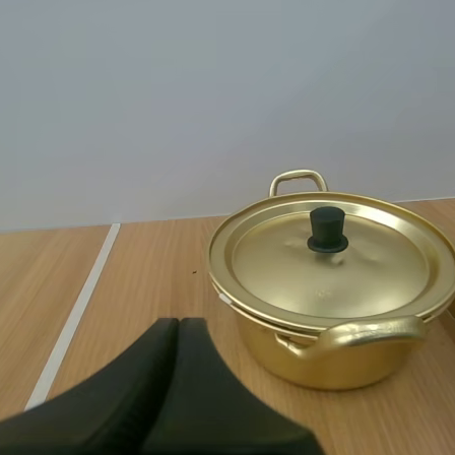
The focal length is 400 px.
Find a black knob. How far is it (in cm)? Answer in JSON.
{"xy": [328, 239], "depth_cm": 26.4}
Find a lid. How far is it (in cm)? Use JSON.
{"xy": [305, 261], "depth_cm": 26.4}
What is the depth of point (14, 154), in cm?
45.0
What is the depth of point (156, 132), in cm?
43.6
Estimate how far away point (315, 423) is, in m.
0.244
